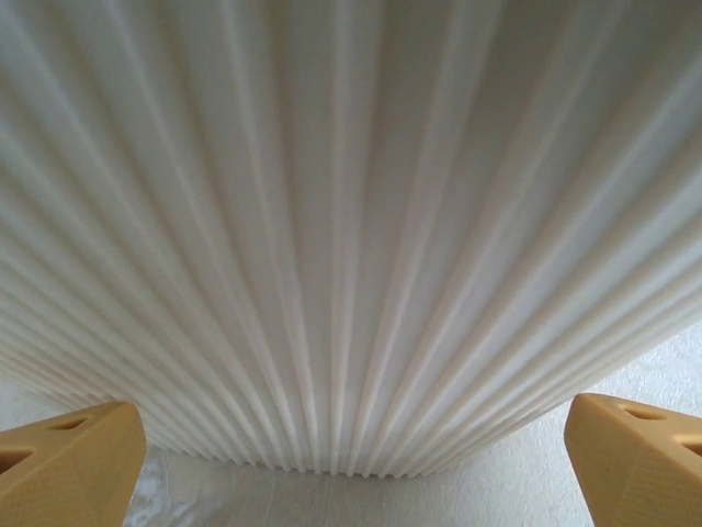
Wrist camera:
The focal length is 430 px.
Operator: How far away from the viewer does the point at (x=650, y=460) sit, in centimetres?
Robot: ~6.9 centimetres
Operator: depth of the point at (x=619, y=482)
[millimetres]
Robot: ~77 millimetres
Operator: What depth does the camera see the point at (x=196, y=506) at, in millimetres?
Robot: ~138 millimetres
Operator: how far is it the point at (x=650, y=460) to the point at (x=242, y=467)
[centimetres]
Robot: ~12.1 centimetres
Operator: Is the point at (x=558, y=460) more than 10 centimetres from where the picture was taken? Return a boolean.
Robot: true
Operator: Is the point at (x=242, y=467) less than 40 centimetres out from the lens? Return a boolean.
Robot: true
